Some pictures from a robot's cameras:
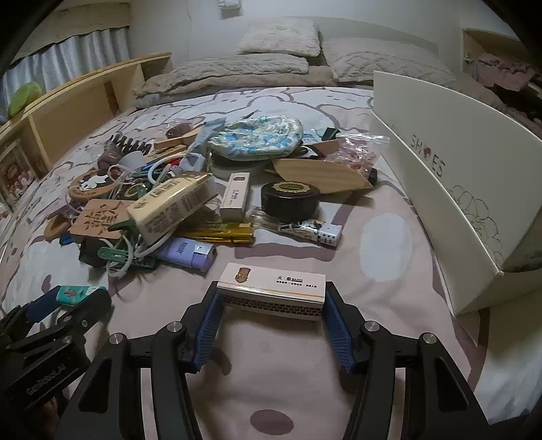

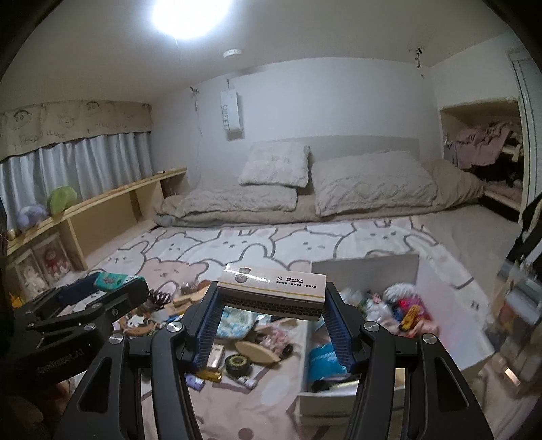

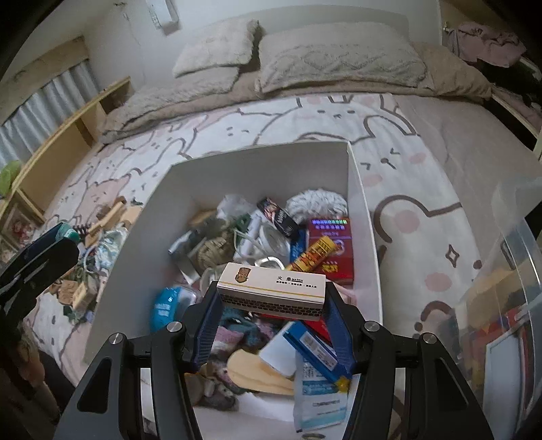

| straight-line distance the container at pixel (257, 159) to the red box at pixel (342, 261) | 6.7in |
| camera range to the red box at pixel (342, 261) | 9.2in |
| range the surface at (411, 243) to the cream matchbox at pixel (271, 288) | 9.7in |
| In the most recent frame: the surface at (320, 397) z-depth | 5.7in |
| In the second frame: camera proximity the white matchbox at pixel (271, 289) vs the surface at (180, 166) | The white matchbox at pixel (271, 289) |
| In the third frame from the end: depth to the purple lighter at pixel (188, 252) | 5.8in |
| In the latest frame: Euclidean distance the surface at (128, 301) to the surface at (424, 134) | 25.3in |
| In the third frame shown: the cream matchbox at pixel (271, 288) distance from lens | 3.9in |
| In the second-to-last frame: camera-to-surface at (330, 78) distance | 41.2in |
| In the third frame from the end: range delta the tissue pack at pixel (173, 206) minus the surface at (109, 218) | -1.2in |
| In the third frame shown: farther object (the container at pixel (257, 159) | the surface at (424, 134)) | The surface at (424, 134) |
